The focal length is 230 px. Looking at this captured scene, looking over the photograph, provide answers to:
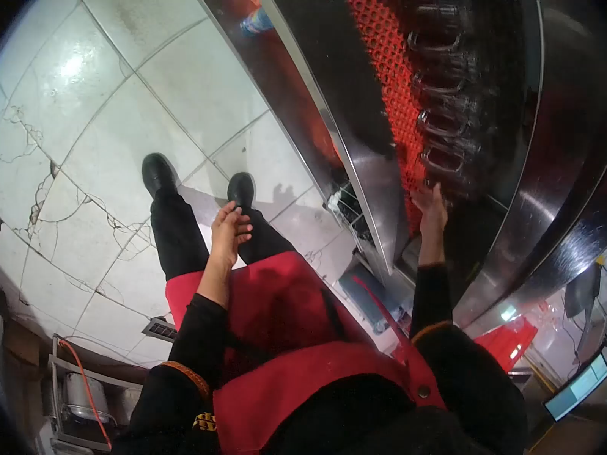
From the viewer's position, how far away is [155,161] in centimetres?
60.0

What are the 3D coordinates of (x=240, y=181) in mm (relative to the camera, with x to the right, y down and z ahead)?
(-230, -167, 820)

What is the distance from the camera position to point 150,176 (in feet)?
1.998

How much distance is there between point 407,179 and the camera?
20.36 inches

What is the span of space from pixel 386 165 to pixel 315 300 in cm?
32.0

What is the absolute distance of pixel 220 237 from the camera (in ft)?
1.316

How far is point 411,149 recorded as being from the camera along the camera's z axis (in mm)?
470

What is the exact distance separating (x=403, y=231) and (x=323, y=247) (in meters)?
0.691

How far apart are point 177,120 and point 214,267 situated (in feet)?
1.667

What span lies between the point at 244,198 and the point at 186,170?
24.7cm

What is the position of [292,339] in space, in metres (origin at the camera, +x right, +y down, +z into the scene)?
(-0.024, 0.231, 0.442)

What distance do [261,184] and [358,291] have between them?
1211 mm

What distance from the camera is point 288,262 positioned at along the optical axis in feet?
1.617

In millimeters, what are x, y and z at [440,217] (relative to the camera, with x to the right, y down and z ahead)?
(284, -21, 428)

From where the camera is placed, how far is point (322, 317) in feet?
1.498

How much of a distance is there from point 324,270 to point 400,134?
1123 millimetres

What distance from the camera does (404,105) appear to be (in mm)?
386

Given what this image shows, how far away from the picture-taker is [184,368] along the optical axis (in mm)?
225
